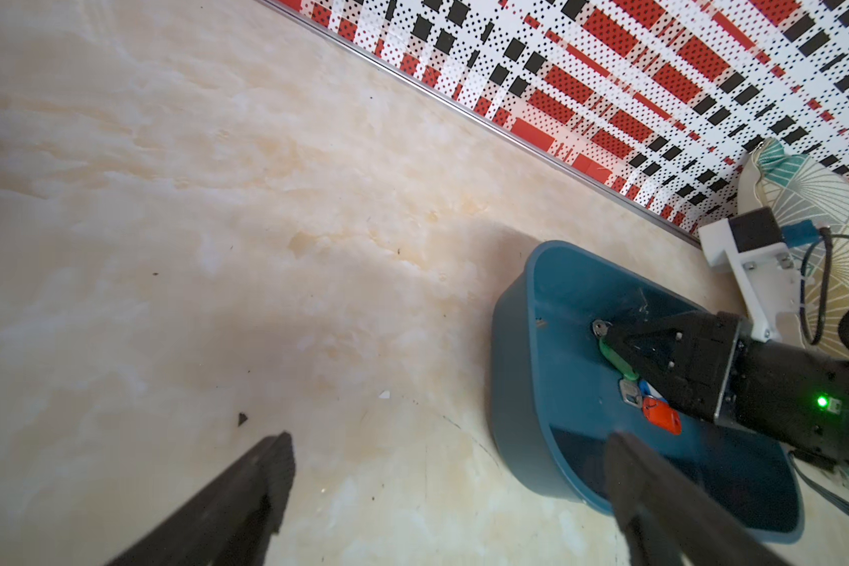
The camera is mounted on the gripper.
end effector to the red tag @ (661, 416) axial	15 cm
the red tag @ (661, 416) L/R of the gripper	Right
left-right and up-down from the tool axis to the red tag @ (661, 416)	Right: 20 cm / down: 17 cm
